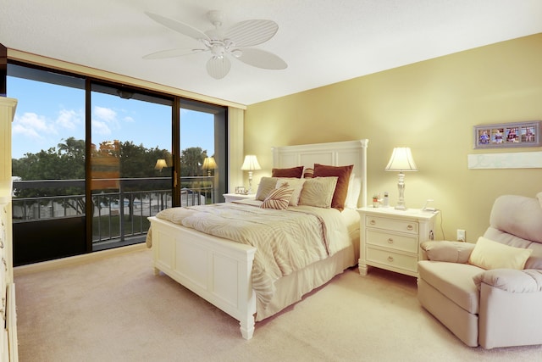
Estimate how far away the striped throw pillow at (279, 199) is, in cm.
299.2
